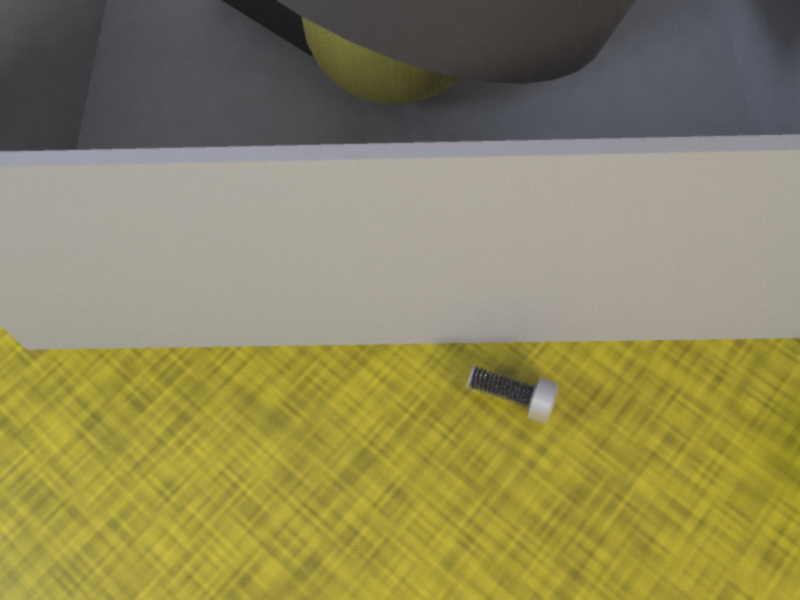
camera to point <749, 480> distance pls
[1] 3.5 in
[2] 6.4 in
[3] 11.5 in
3
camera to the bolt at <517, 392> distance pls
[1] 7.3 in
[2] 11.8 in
2
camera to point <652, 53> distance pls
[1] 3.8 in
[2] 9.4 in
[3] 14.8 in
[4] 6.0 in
3
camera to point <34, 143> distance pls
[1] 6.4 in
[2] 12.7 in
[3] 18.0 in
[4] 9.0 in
2
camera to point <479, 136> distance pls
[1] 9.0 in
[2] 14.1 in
2
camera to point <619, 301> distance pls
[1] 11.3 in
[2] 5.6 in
1
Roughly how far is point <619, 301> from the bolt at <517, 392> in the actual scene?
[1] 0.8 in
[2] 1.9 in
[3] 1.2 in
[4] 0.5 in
2
